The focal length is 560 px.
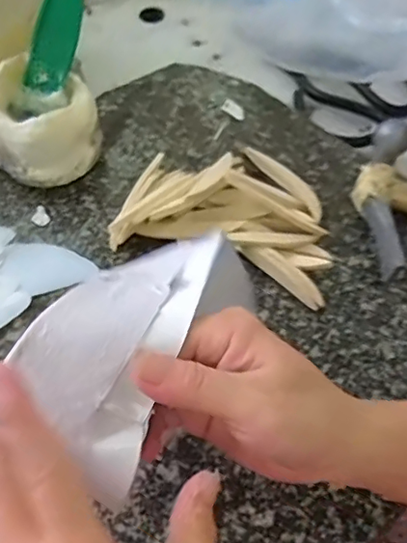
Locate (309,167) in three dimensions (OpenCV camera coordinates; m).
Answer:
(0.081, -0.079, 0.474)

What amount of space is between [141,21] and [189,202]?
0.300 m

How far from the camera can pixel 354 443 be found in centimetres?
22.2

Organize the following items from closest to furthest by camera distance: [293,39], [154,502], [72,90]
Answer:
[154,502] < [72,90] < [293,39]

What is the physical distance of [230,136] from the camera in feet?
1.590

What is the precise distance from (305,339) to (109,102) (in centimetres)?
26.6

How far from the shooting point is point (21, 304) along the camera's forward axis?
37.6cm

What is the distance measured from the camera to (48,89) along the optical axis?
42.0cm

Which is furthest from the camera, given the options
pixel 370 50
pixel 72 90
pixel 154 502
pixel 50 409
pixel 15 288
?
pixel 370 50

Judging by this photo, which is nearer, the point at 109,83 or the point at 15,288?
the point at 15,288

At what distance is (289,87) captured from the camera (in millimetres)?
547

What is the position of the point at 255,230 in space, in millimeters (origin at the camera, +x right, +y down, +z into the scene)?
(35, -27, 415)

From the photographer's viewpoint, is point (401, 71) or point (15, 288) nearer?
point (15, 288)

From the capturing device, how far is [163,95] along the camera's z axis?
0.506 metres

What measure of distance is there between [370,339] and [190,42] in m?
0.351

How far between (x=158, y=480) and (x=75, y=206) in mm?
219

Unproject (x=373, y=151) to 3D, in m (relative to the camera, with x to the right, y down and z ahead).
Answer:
(0.134, -0.093, 0.491)

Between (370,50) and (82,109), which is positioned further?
(370,50)

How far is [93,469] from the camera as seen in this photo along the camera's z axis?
0.208 meters

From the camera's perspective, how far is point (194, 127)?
1.605ft

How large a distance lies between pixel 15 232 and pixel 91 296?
0.683ft

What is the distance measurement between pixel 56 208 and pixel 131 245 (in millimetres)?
68

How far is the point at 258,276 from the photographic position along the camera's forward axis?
0.414 m
